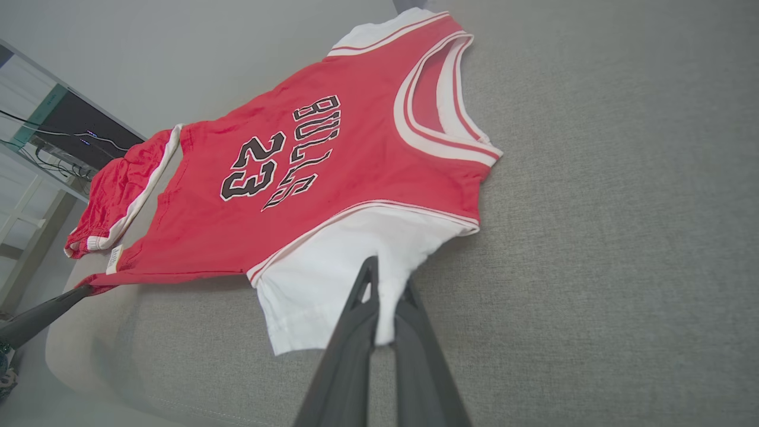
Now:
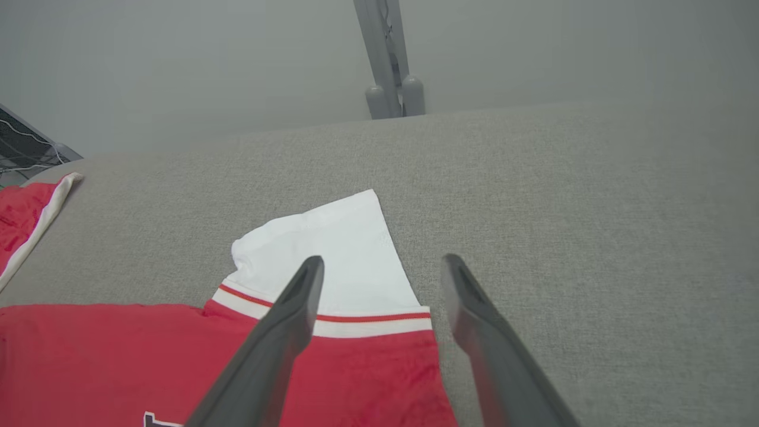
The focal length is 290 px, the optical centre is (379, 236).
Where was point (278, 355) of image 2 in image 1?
on the gripper
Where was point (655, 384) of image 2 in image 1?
[626, 67]
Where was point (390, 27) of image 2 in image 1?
out of view
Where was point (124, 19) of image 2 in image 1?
[195, 17]
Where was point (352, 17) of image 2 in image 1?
out of view
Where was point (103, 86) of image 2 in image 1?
[184, 83]
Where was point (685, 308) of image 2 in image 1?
[648, 23]
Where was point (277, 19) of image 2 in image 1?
out of view
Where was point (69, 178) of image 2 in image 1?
[179, 127]
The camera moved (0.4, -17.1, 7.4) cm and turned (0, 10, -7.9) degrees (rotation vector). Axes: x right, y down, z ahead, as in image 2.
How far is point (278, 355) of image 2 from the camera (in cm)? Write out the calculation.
Match in image 1: it moves with the camera, so can't triangulate
Depth by eye ~ 6.7 cm
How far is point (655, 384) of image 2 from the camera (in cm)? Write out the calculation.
Match in image 1: (626, 67)
Lens distortion: too large to triangulate
Depth by eye ~ 14.5 cm
